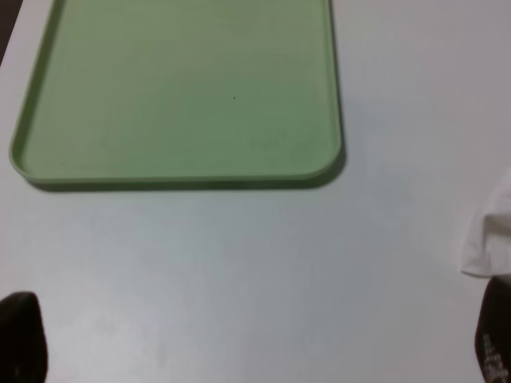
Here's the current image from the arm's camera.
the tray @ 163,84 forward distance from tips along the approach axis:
32 centimeters
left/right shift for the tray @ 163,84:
6 centimeters left
